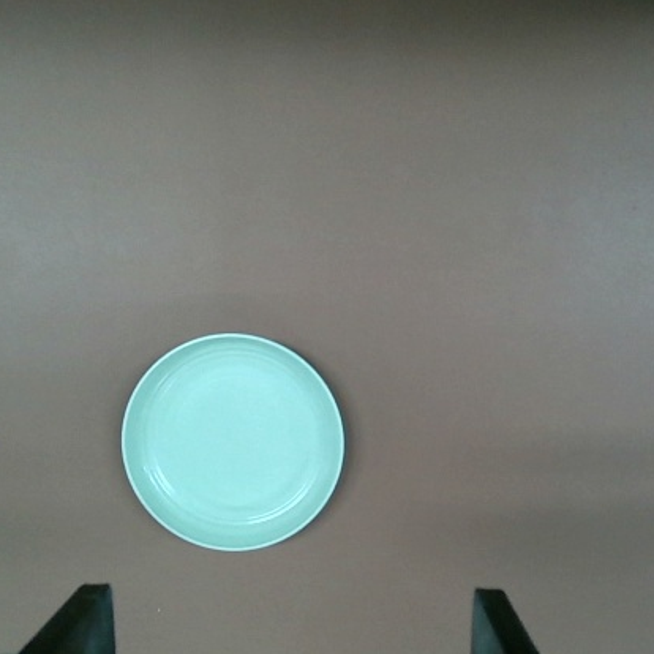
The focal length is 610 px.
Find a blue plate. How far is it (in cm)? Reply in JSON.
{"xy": [231, 436], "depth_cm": 56.8}
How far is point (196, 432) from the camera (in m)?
0.57
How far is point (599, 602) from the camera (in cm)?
59.4
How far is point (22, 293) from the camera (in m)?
0.56
